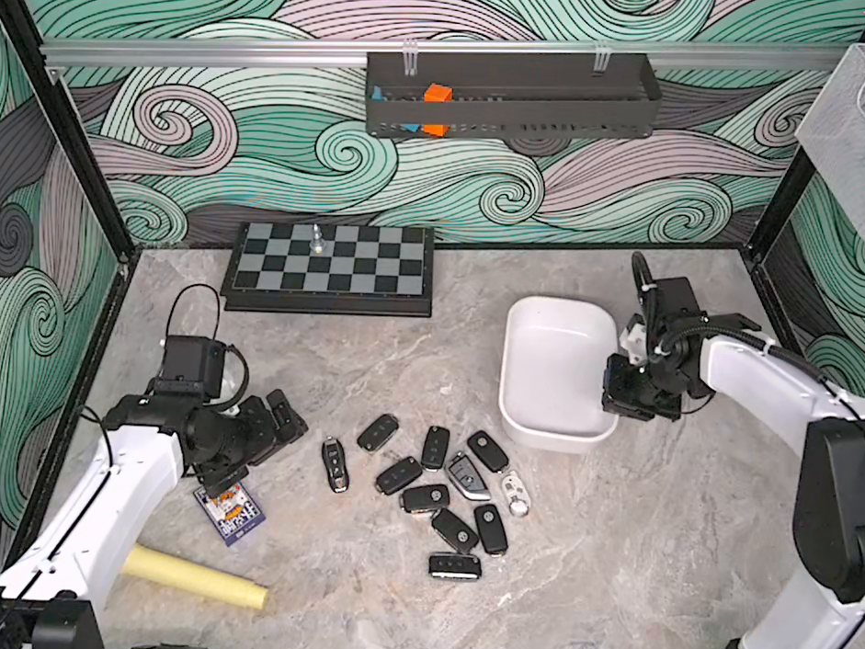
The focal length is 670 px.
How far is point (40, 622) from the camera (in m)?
0.413
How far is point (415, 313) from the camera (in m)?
1.134
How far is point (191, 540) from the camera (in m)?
0.889
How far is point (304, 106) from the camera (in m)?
1.064
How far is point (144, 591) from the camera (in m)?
0.847
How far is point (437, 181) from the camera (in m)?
1.174
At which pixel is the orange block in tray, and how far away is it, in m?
(434, 92), 0.884 m
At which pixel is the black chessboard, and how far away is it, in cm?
(359, 269), 115.5 cm
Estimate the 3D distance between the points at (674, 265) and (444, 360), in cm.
47.2
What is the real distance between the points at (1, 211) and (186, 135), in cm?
30.5
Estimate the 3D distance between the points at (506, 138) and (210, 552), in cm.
77.7
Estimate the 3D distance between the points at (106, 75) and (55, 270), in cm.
31.5
